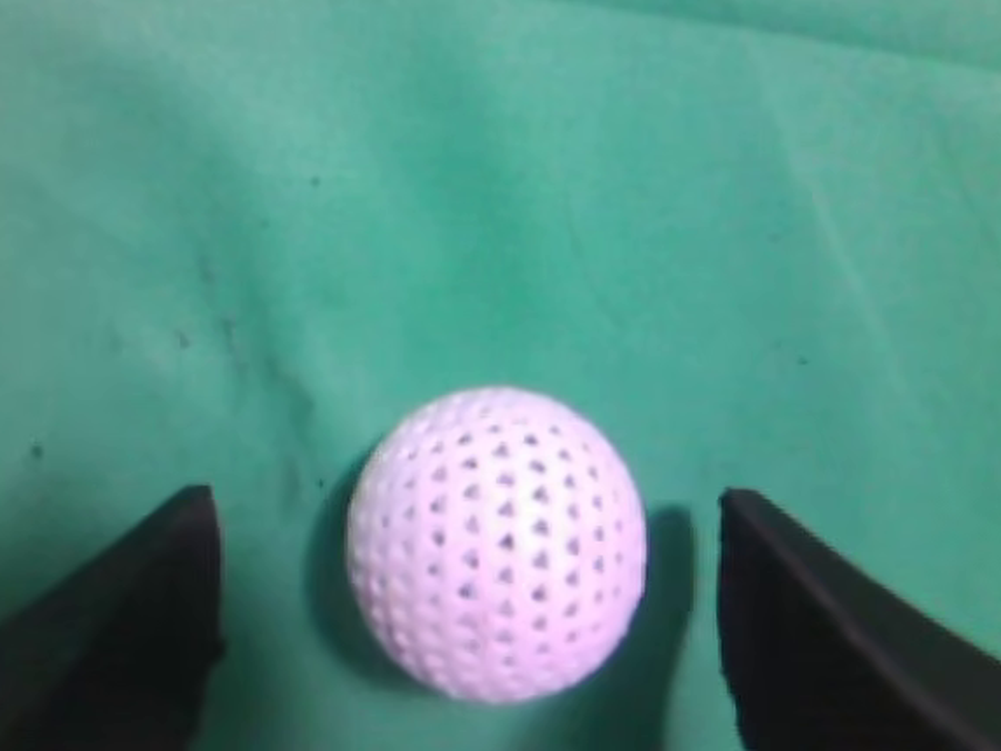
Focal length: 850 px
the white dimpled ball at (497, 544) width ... 4.0 centimetres
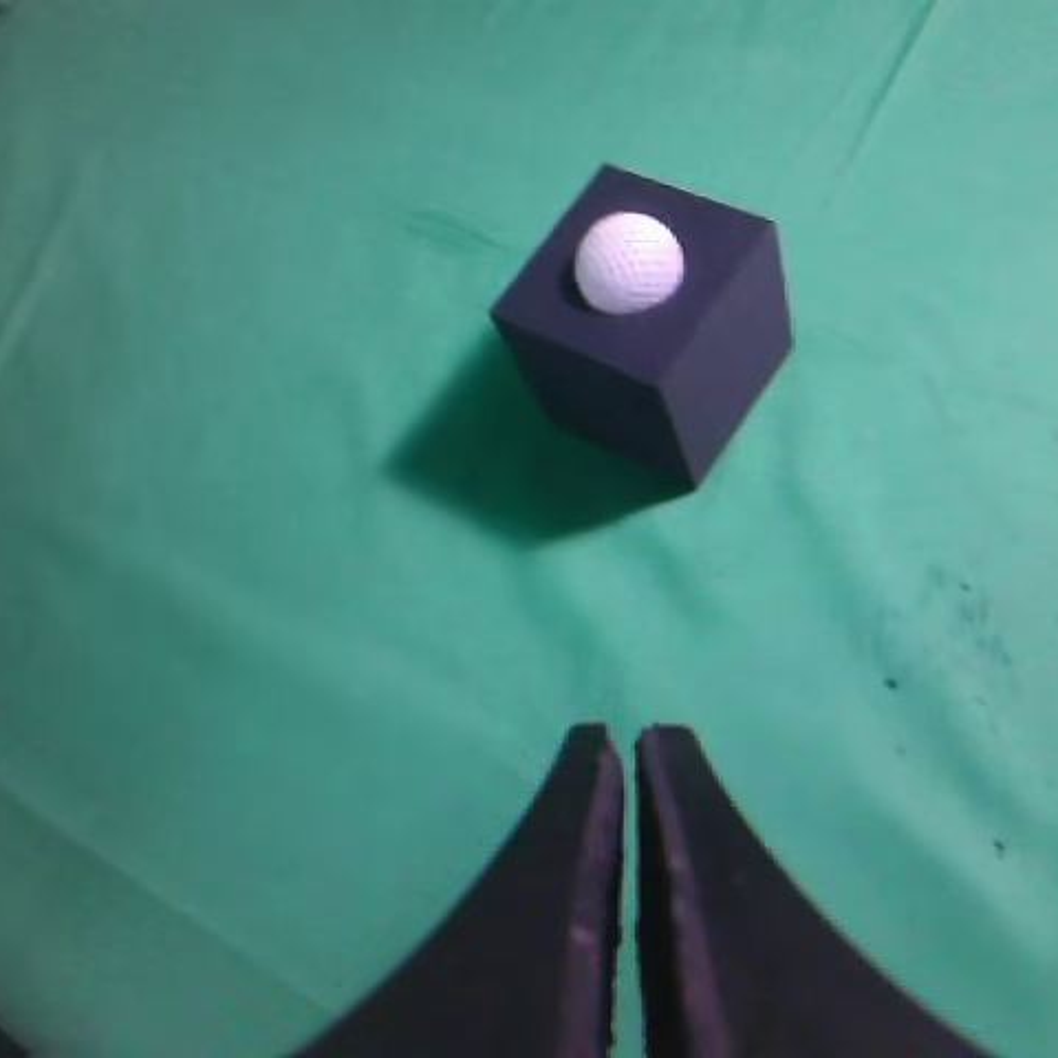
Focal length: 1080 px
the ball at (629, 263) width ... 4.0 centimetres
